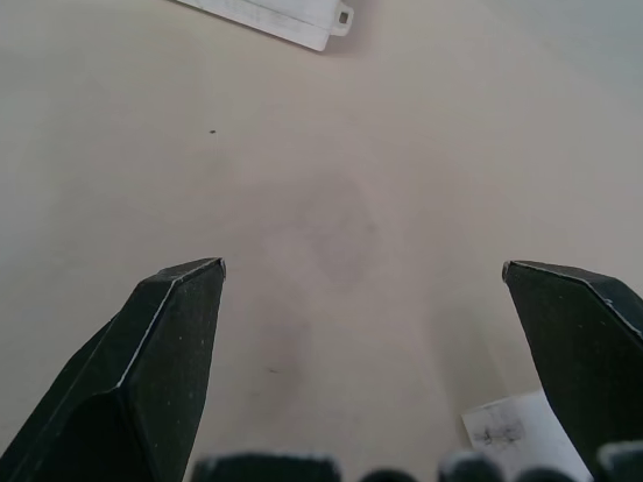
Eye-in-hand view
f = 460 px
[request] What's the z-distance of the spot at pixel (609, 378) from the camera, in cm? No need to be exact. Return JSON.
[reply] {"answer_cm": 7}
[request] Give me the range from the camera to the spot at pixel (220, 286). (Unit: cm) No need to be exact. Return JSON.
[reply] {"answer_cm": 10}
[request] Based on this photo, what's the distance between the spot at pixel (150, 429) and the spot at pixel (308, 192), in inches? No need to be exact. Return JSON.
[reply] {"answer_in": 5}
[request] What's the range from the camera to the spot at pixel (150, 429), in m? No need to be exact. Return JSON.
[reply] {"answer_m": 0.06}
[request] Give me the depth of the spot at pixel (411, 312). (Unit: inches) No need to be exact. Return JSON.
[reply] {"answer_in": 7}
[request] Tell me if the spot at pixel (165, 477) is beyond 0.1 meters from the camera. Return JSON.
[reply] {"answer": false}
